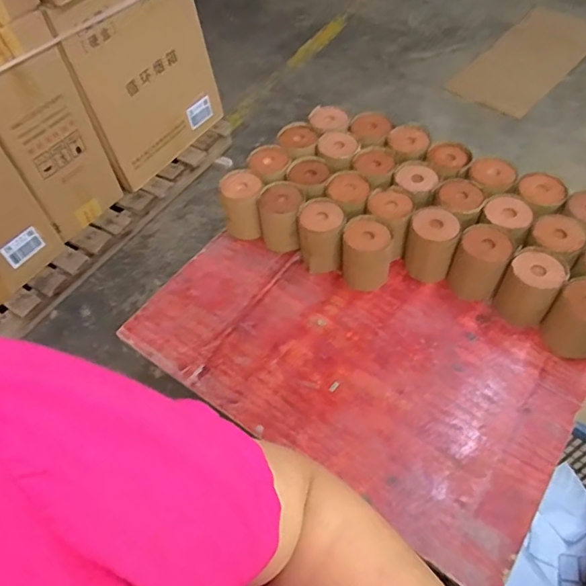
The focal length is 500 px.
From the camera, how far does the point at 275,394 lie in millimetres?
796

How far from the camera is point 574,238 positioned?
805mm

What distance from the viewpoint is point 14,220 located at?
50.62 inches

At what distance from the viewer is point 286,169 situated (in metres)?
0.95

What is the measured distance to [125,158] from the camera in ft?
5.00

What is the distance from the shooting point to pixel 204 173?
1763 mm

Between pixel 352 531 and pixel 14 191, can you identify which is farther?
pixel 14 191

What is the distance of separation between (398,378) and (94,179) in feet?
3.63

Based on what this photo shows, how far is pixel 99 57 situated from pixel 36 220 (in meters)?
0.47

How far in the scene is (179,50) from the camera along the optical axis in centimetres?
151.8

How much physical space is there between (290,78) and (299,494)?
2131 millimetres

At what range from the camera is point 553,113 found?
5.953ft

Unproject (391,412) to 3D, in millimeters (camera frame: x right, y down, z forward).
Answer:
(151, 185, 766)

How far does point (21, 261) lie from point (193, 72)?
78.7 centimetres

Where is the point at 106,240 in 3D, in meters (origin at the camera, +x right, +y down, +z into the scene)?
(-0.568, -0.159, 1.517)

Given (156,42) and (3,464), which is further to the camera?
(156,42)

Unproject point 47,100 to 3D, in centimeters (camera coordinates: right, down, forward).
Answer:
(-61.4, -48.1, 124.3)

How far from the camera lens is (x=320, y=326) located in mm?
861

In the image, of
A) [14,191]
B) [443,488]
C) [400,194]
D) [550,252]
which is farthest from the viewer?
[14,191]

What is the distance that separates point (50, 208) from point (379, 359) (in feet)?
3.44

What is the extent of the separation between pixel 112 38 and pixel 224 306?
91.4 cm

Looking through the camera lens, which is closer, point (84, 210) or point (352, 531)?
point (352, 531)

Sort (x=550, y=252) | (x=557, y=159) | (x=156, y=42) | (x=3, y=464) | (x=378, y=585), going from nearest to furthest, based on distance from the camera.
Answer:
1. (x=3, y=464)
2. (x=378, y=585)
3. (x=550, y=252)
4. (x=156, y=42)
5. (x=557, y=159)
